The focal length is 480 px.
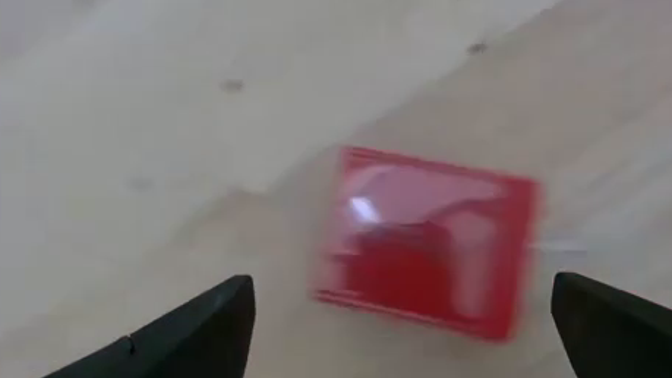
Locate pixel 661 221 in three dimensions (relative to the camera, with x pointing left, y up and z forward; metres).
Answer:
(-0.118, -0.012, 0.166)

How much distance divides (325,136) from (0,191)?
5.50 inches

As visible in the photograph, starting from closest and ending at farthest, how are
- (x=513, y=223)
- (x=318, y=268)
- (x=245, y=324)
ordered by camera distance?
(x=245, y=324), (x=513, y=223), (x=318, y=268)

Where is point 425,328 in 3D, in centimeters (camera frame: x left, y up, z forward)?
(-3.3, -5.2, 17.2)

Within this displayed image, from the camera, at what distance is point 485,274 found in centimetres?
15.5

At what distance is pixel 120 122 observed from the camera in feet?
0.664

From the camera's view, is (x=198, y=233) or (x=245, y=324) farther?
(x=198, y=233)

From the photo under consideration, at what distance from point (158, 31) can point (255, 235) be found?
9.8cm

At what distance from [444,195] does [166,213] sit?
4.34 inches

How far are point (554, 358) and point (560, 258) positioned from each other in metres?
0.036

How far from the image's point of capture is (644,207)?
0.168 meters

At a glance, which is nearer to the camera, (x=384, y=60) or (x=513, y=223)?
(x=513, y=223)

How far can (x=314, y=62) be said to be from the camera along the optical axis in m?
0.195

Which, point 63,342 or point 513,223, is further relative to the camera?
point 63,342

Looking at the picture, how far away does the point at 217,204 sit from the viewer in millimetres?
191

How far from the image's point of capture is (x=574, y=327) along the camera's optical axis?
0.094 meters

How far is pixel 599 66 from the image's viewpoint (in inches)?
7.01

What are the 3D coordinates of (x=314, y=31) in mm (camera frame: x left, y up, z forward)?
(9, 64, 197)

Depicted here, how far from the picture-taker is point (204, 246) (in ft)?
0.618

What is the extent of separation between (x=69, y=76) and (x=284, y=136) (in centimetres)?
9.9

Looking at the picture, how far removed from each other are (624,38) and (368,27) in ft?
0.326

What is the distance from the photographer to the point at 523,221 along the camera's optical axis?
0.156 meters

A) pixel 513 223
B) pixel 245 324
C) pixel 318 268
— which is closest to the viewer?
pixel 245 324
